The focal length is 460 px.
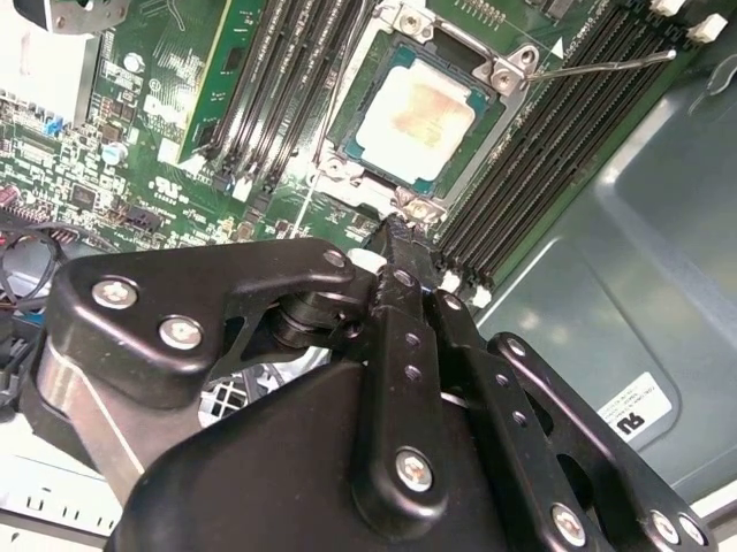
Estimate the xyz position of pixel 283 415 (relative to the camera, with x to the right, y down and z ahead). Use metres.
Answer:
(-0.012, 0.021, 0.068)

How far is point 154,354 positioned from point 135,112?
186 millimetres

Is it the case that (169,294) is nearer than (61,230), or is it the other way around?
(169,294)

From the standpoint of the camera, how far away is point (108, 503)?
0.245m

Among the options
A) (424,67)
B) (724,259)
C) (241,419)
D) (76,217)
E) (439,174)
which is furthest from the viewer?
(76,217)

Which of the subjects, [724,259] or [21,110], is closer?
[724,259]

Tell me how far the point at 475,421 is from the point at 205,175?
189mm

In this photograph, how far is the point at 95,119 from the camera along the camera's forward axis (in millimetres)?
212

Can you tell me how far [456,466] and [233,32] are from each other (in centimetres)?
16.6

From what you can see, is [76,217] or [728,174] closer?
[728,174]

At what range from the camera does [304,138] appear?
0.214m

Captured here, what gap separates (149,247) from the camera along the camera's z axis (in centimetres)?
25.1

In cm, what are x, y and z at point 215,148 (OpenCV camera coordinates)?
(-7.0, -5.8, 21.1)

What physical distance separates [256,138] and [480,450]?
17.7 cm

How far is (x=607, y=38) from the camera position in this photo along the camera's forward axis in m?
0.187

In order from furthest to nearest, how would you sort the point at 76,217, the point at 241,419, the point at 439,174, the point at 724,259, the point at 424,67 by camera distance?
the point at 76,217, the point at 439,174, the point at 424,67, the point at 724,259, the point at 241,419

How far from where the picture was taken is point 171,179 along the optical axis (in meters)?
0.228

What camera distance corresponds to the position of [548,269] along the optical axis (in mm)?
230

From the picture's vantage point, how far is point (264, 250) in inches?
4.00

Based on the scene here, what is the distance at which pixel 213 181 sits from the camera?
0.747 feet

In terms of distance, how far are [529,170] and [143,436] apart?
203 mm

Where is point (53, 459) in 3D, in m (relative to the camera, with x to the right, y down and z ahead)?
(-0.158, 0.094, 0.228)

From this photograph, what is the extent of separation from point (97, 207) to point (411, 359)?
0.219m
